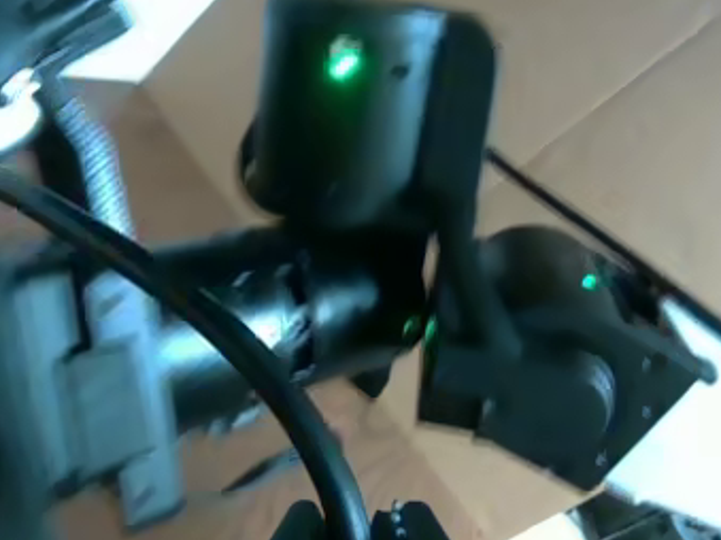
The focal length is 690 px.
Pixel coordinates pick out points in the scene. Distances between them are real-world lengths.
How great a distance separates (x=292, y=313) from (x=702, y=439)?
14.1cm

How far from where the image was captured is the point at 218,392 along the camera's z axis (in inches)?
7.51

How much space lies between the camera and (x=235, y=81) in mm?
922

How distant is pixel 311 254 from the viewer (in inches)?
8.51

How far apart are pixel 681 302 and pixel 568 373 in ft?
0.23

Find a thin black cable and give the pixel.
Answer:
(326, 470)

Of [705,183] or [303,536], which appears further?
[705,183]

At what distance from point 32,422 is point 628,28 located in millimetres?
778

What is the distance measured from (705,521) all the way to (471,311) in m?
0.12

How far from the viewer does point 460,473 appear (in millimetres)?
963

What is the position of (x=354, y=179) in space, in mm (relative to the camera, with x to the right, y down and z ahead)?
(-2, -25, 195)

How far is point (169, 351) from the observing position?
6.90 inches

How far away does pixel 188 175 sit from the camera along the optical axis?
0.93 m

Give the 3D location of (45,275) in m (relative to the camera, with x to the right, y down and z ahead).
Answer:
(-0.062, 0.001, 0.135)

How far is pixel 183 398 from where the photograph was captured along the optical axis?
0.601 feet

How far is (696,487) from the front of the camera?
0.757ft

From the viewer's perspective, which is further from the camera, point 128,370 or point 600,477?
point 600,477

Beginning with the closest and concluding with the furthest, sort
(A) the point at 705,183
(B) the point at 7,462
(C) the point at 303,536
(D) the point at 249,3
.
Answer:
(C) the point at 303,536 → (B) the point at 7,462 → (A) the point at 705,183 → (D) the point at 249,3
